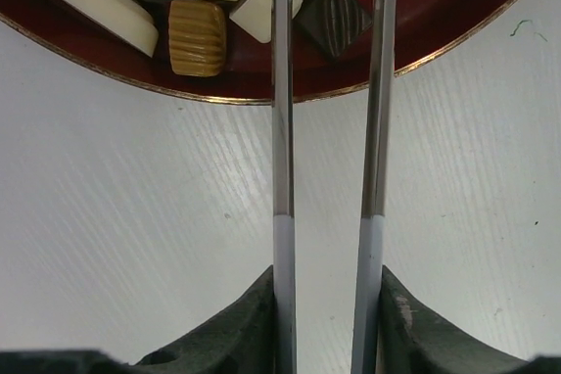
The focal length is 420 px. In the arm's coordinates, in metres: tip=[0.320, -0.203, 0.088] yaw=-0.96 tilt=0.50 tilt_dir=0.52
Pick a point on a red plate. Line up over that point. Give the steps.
Red plate: pixel (446, 8)
Going straight down, the gripper lands at: (321, 198)
Offset right in the picture ≈ 0.055 m
Offset up in the picture ≈ 0.089 m
Picture right, in the arm's axes = (cos(yaw), sin(yaw)) = (cos(-0.96), sin(-0.96)) = (0.574, -0.819)
Picture up, in the arm's axes = (-sin(yaw), cos(yaw)) = (0.819, 0.574)
Move = offset right · picture right + offset up · picture up = 0.055 · (0.574, -0.819) + 0.089 · (0.819, 0.574) = (0.104, 0.006) m
Goal = tip + move = (0.320, -0.203) + (0.104, 0.006) = (0.424, -0.197) m
Length of the move = √(0.104² + 0.006²) = 0.104 m
Lined up to begin with (within 0.02 m)? 0.104 ≥ 0.02, so no
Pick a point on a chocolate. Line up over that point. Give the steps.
Chocolate: pixel (196, 16)
Going straight down, the gripper lands at: (321, 198)
Offset right in the picture ≈ -0.047 m
Offset up in the picture ≈ 0.085 m
Picture right, in the arm's axes = (cos(yaw), sin(yaw)) = (cos(-0.96), sin(-0.96)) = (0.574, -0.819)
Picture up, in the arm's axes = (-sin(yaw), cos(yaw)) = (0.819, 0.574)
Move = offset right · picture right + offset up · picture up = -0.047 · (0.574, -0.819) + 0.085 · (0.819, 0.574) = (0.043, 0.087) m
Goal = tip + move = (0.320, -0.203) + (0.043, 0.087) = (0.363, -0.116) m
Length of the move = √(0.043² + 0.087²) = 0.097 m
Lined up to begin with (within 0.02 m)? 0.097 ≥ 0.02, so no
